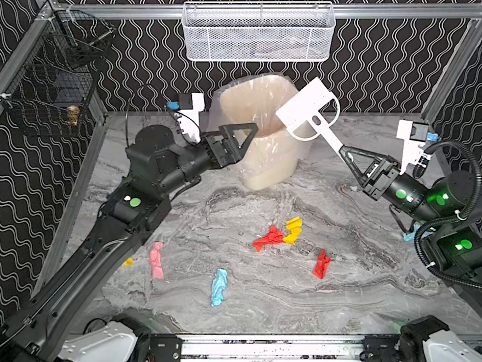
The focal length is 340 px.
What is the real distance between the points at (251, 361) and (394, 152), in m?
0.76
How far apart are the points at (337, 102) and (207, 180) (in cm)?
54.6
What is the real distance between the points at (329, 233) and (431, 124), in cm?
63.7
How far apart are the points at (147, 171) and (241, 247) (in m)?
0.50
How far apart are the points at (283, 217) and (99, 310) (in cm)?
52.6
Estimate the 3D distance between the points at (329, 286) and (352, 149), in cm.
41.5
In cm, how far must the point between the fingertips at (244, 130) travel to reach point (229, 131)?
9.4
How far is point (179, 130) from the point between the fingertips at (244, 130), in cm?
13.2
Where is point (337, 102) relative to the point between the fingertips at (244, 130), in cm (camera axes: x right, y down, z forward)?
17.1, -4.8, -3.7
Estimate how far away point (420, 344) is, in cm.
64.9
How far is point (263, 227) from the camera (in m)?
0.96
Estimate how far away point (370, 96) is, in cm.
121.6
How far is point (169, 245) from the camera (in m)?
0.93
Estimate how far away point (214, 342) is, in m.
0.79
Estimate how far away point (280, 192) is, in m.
1.03
